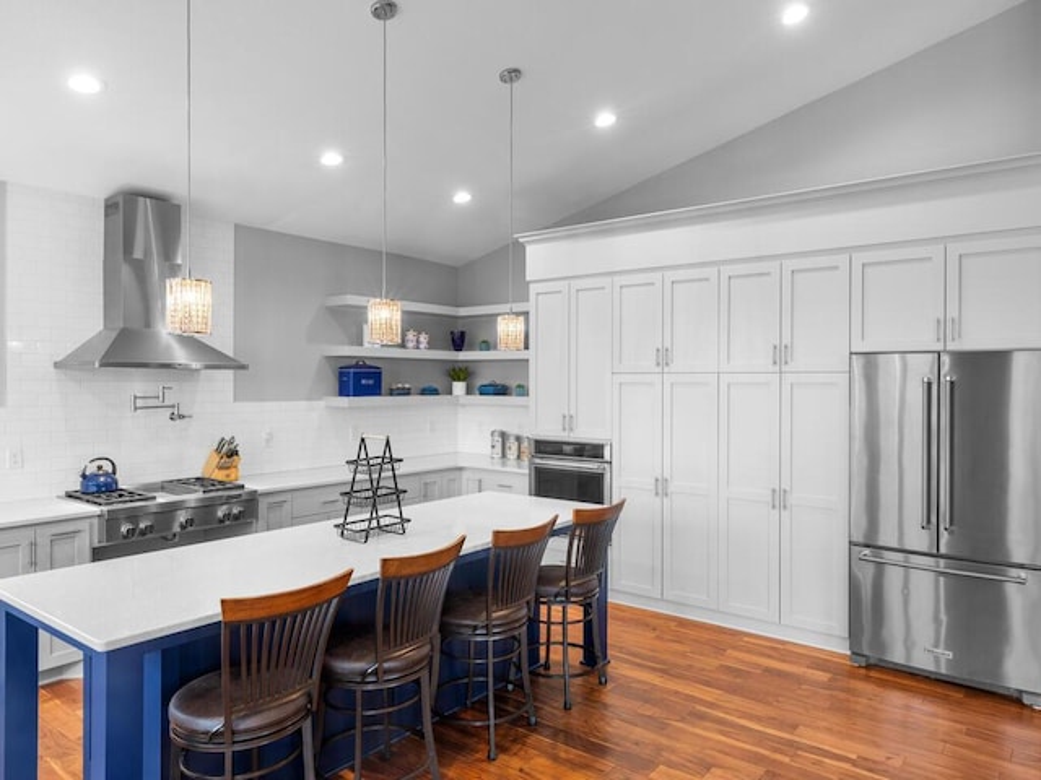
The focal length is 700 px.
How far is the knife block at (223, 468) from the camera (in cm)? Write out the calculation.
Edges: (203, 464), (240, 471)
Actual span ≈ 27.2 cm
Apparent span = √((240 - 203)² + (471 - 464)²) = 38 px
Distance from the camera = focal length × actual span / apparent span = 700 × 27.2 / 38 = 501.1 cm
